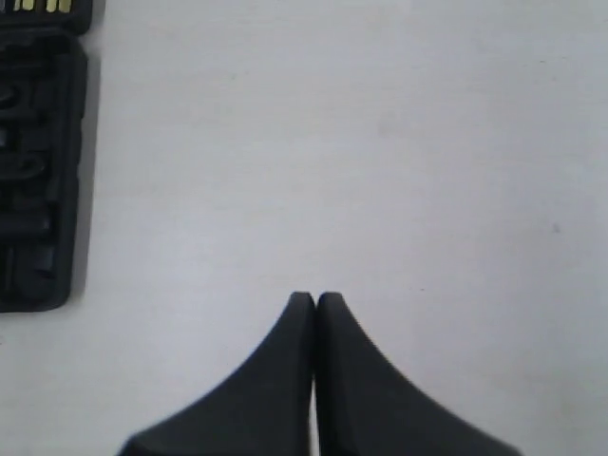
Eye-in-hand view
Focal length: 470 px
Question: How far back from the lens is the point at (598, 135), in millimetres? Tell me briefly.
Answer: I'd say 373 mm.

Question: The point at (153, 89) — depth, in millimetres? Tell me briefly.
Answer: It's 386 mm away.

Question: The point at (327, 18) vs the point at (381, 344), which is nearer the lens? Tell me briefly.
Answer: Going with the point at (381, 344).

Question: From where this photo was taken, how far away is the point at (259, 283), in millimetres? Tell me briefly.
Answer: The depth is 350 mm.

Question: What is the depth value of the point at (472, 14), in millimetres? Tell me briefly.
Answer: Roughly 396 mm.

